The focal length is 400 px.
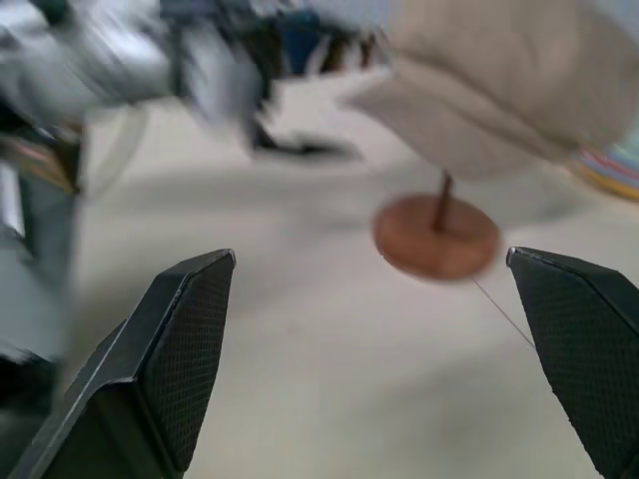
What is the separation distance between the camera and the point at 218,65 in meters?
0.227

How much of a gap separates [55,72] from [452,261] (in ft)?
1.243

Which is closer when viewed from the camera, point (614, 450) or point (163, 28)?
point (614, 450)

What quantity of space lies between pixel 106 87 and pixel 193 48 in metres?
0.087

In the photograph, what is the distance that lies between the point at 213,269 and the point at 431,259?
0.351 m

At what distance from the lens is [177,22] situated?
0.247m

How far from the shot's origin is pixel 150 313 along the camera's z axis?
67 mm

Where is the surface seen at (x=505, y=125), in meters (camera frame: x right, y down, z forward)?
(0.147, -0.087, 0.299)

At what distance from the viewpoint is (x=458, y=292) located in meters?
0.379

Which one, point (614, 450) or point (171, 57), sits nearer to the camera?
point (614, 450)

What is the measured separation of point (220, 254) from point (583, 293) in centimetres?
7.7

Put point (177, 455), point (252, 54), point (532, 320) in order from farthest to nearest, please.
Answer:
point (252, 54), point (532, 320), point (177, 455)

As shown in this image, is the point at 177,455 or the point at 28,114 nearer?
the point at 177,455

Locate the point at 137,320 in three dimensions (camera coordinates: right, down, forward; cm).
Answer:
(-3.0, 1.4, 6.6)

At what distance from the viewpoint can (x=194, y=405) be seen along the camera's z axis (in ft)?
0.241

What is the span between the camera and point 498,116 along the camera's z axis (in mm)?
299

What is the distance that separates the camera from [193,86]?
244 millimetres

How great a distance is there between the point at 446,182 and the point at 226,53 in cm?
24.3

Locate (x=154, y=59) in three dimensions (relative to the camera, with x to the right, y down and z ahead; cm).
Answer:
(-11.0, -12.4, 26.8)

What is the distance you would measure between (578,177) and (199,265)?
1.917ft

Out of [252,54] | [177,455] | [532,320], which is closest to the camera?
[177,455]

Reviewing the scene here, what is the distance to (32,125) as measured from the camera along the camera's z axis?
30.6 cm

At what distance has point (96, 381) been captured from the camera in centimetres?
5.6
